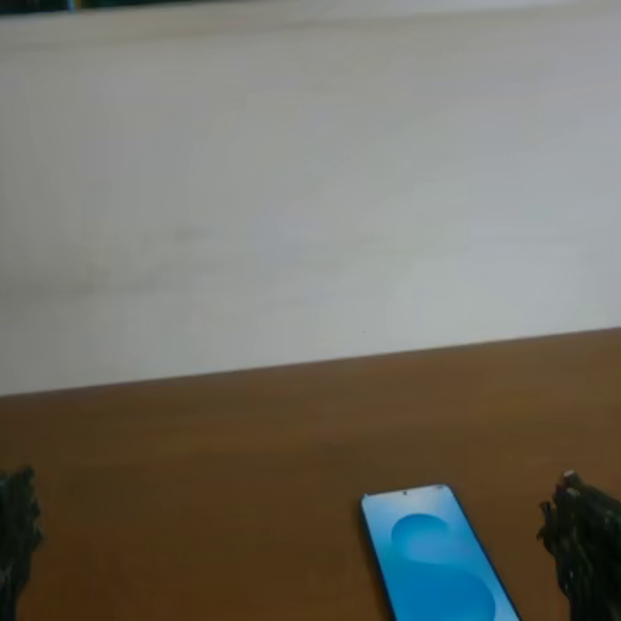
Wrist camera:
Please estimate the fingertips' distance from the phone at x=442, y=578. Tell me briefly.
Answer:
Close to 32.3 cm.
